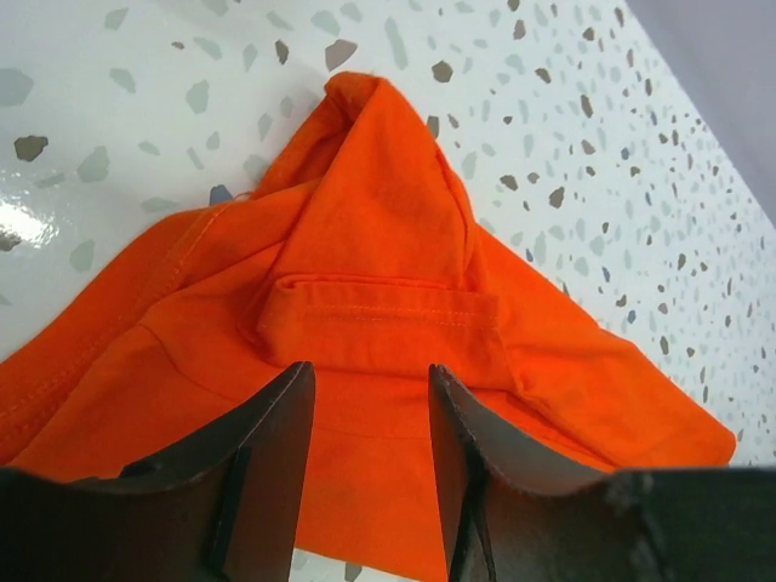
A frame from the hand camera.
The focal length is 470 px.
How far should I advance the hand so its fingertips are level with the orange cloth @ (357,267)? Reply in plain English.
Answer:
3.5 inches forward.
Before grasping the orange cloth, does the gripper need to go left? True or false?
Answer:
True.
